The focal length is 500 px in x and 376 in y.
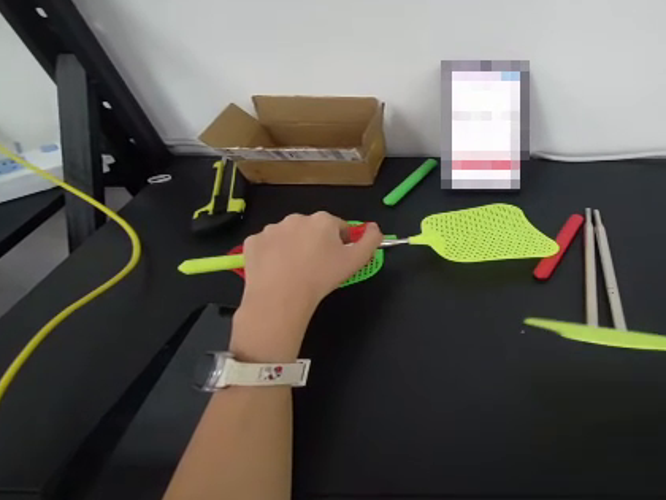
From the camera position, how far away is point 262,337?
1.079 feet

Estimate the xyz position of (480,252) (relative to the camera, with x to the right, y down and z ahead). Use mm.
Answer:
(114, 5, 392)

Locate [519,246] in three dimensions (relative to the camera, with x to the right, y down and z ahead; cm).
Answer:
(14.7, -0.1, 39.2)

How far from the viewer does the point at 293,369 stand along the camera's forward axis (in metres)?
0.33

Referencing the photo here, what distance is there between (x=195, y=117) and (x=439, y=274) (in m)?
0.37

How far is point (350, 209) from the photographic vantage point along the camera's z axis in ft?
1.65

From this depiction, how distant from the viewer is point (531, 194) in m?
0.47

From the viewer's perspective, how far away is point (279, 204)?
0.53 m

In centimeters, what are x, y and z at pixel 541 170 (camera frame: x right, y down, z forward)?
(21.7, -10.8, 50.0)

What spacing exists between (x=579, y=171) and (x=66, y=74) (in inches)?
19.98

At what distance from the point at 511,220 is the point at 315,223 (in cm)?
17.7

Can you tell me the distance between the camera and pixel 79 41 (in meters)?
0.50

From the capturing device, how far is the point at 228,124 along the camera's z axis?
0.55 meters

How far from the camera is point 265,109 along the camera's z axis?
1.811 ft

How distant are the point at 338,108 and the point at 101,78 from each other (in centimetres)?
21.8

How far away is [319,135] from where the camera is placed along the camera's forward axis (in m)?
0.58

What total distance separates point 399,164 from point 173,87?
0.26 meters
